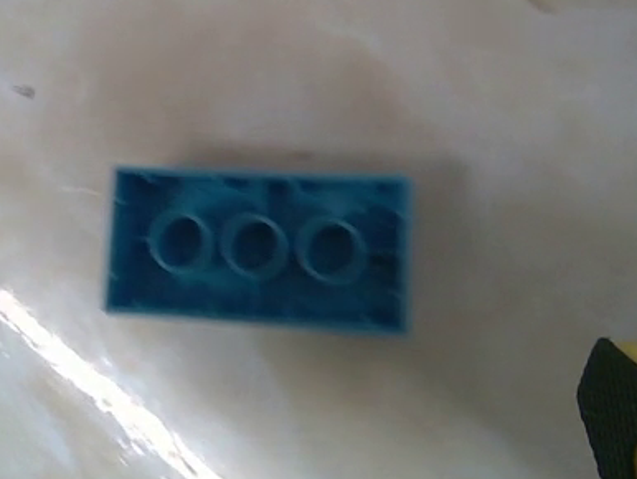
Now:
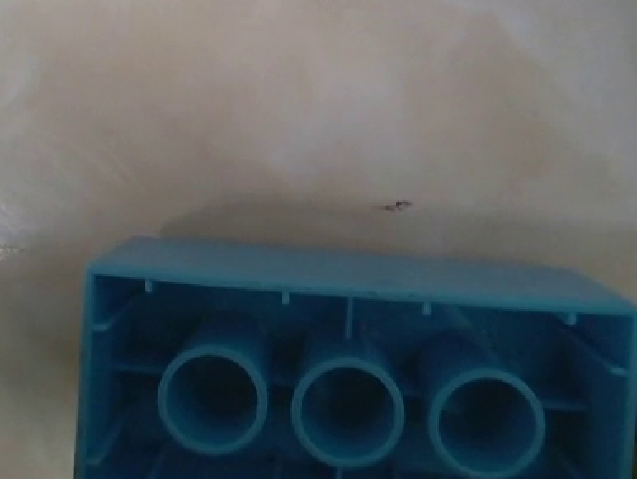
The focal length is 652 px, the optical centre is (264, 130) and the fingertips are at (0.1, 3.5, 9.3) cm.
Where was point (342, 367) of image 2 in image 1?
[252, 222]
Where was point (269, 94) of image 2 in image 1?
[228, 90]
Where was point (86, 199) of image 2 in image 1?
[121, 155]
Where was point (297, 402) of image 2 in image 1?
[225, 237]
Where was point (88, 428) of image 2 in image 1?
[112, 257]
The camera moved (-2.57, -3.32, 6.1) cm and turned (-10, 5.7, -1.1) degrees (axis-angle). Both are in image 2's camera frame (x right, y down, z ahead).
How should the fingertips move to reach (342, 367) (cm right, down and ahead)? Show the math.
Same point in image 1: (252, 222)
Lens distortion: small
With the camera's turn undone = (252, 222) rotated by (10, -5.7, 1.1) degrees = (186, 107)
Shift in y = 107 - 367 = -260 px
Pixels from centre = 107 - 130 = -23 px
Depth = (focal length · move down - pixels from centre · move ahead) / shift = (652 · (-3.32) - (-23) · 6.1) / (-260) = (-2164.64 - (-140.3)) / (-260) = -2024.34 / (-260) = 7.8 cm
Right of the camera = (x - centre x) · depth / focal length = (342 - 264) · 7.8 / 652 = 0.9 cm
Down from the camera = (y - centre y) · depth / focal length = (367 - 130) · 7.8 / 652 = 2.8 cm
From the fingertips = (right, down, depth) - fingertips = (0.9, 2.8, 7.8) - (0.1, 3.5, 9.3) = (0.8, -0.7, -1.5) cm
Between the fingers? maybe
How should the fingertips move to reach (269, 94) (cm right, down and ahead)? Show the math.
Same point in image 1: (228, 90)
Lens distortion: small
With the camera's turn undone = (228, 90) rotated by (10, -5.7, 1.1) degrees = (162, -29)
Shift in y = -29 - 94 = -123 px
Pixels from centre = -29 - 130 = -159 px
Depth = (focal length · move down - pixels from centre · move ahead) / shift = (652 · (-3.32) - (-159) · 6.1) / (-123) = (-2164.64 - (-969.9)) / (-123) = -1194.74 / (-123) = 9.7 cm
Right of the camera = (x - centre x) · depth / focal length = (269 - 264) · 9.7 / 652 = 0.1 cm
Down from the camera = (y - centre y) · depth / focal length = (94 - 130) · 9.7 / 652 = -0.5 cm
From the fingertips = (right, down, depth) - fingertips = (0.1, -0.5, 9.7) - (0.1, 3.5, 9.3) = (0.0, -4.0, 0.4) cm
Between the fingers? no
